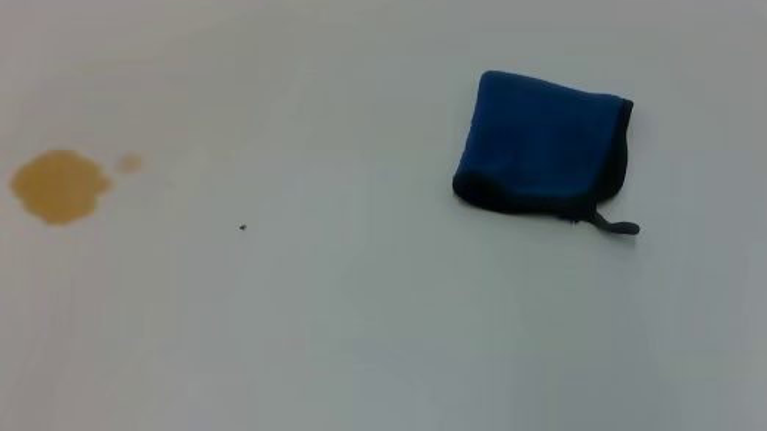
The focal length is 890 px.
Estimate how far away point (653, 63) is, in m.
0.674
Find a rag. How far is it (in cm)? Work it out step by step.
Position in the image: (542, 144)
Opposite edges: (468, 135), (627, 165)
Size in the image = sqrt((627 - 468)**2 + (165 - 135)**2) = 162 px
Actual size ~ 11.1 cm
Depth = focal length * actual size / size in the image = 890 * 11.1 / 162 = 61.0 cm
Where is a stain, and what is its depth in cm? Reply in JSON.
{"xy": [59, 187], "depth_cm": 59.9}
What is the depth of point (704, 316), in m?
0.554
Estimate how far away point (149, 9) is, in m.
0.695
